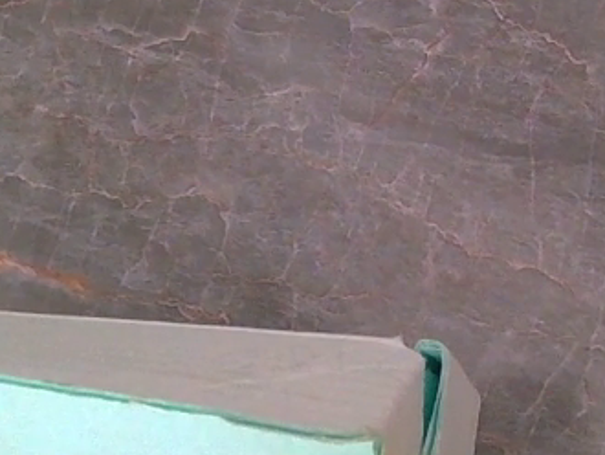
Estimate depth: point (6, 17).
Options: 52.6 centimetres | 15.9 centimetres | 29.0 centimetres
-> 29.0 centimetres
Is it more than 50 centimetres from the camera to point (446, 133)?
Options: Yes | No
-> No
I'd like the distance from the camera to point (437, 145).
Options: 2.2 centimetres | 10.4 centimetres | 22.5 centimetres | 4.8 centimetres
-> 22.5 centimetres
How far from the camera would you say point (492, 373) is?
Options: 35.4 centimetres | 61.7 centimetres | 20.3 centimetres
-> 20.3 centimetres
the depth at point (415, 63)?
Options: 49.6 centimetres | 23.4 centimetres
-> 23.4 centimetres
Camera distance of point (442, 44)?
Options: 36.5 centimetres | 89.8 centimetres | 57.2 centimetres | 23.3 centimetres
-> 23.3 centimetres
